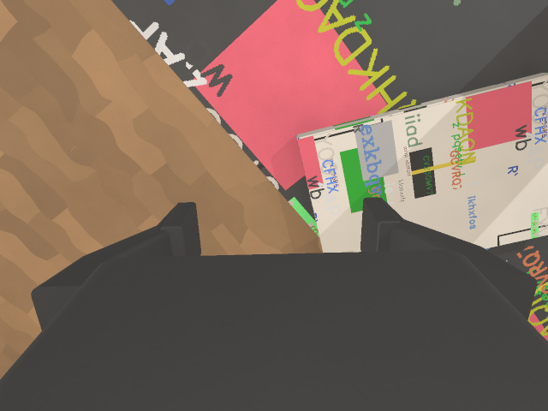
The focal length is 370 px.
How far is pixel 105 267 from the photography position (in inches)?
3.02

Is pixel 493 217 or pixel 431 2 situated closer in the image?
pixel 431 2

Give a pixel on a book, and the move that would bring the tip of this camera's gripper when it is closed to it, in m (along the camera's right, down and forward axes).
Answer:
(437,166), offset (0.115, -0.037, 0.111)

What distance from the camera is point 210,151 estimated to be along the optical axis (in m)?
0.277

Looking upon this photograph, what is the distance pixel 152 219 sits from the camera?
296 mm

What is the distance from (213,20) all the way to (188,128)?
7.4 centimetres

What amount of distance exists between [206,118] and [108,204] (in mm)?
104

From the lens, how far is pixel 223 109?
0.872 feet

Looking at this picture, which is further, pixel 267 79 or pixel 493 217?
pixel 493 217

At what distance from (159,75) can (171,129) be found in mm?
37

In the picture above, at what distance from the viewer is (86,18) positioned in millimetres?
245

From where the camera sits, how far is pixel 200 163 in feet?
0.919

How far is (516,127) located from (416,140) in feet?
0.226

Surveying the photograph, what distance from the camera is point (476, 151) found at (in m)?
0.265

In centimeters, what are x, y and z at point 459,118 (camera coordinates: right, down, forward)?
(12.7, -6.0, 25.6)

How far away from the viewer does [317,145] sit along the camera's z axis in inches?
10.31

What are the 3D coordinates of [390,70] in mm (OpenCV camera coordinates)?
(80, -93, 257)
